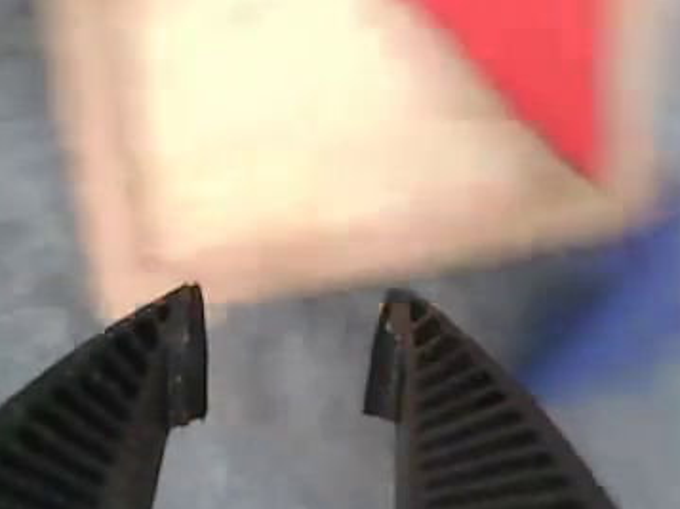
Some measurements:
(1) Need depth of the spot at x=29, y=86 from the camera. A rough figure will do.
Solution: ~0.17 m.
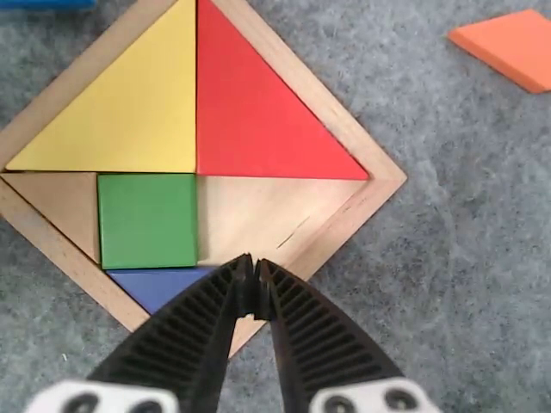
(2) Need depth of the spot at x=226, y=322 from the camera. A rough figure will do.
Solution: ~0.11 m.
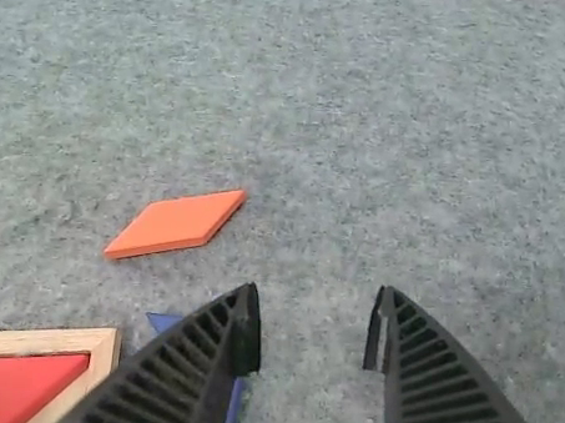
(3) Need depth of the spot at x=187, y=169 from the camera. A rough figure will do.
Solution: ~0.31 m.
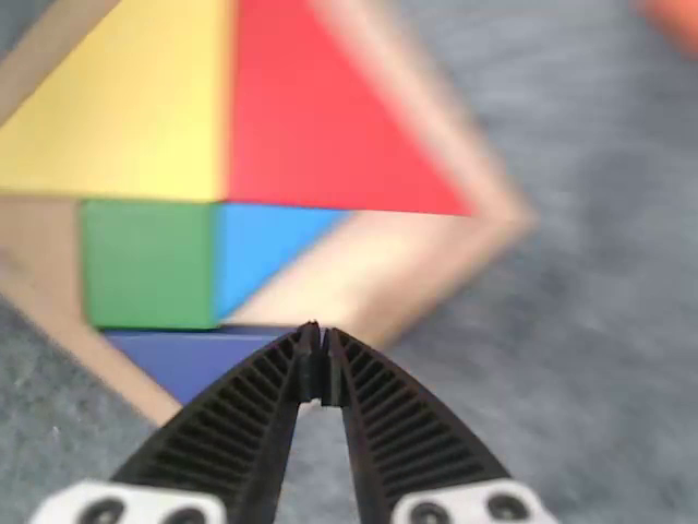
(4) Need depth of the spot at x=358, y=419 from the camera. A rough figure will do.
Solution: ~0.10 m.
